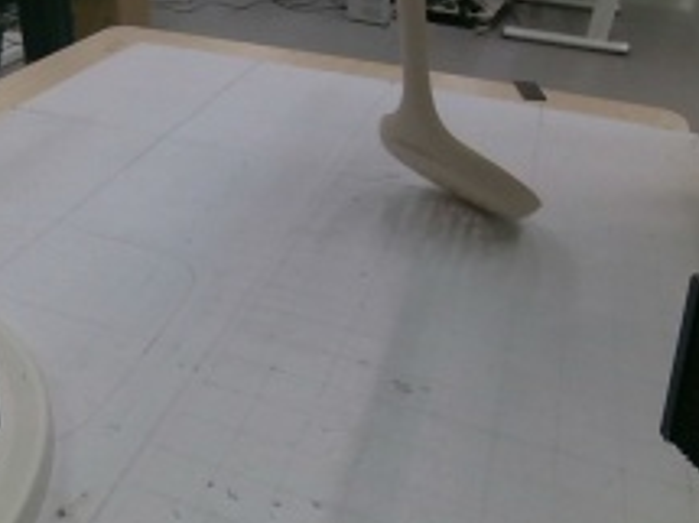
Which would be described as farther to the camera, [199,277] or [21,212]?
[21,212]

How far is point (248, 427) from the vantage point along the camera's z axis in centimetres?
28.1

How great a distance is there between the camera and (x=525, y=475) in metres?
0.28

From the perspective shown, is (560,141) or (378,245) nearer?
(378,245)

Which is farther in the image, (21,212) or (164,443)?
(21,212)

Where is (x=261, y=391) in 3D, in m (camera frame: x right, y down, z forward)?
(-0.038, 0.056, 0.299)

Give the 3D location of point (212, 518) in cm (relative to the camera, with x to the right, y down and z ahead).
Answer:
(-4.8, 8.9, 24.0)

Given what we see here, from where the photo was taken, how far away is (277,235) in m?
0.41

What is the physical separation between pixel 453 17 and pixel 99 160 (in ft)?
9.93

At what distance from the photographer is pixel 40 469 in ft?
0.78

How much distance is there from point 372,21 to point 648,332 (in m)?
3.06

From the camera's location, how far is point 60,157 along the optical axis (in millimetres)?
470

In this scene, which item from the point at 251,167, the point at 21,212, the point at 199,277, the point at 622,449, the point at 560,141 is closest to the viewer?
the point at 622,449

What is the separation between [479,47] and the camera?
2993 mm

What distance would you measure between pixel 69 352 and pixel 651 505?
24.2 centimetres

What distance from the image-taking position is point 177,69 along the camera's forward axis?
661 millimetres

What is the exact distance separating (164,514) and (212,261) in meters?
0.17

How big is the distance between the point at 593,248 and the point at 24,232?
335 millimetres

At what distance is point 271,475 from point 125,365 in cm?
8.7

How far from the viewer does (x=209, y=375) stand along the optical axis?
0.30m

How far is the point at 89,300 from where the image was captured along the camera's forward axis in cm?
34.0

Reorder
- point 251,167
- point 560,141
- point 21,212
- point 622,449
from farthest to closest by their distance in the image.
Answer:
1. point 560,141
2. point 251,167
3. point 21,212
4. point 622,449

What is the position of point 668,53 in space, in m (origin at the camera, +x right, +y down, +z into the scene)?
(1.318, -0.875, 3.143)
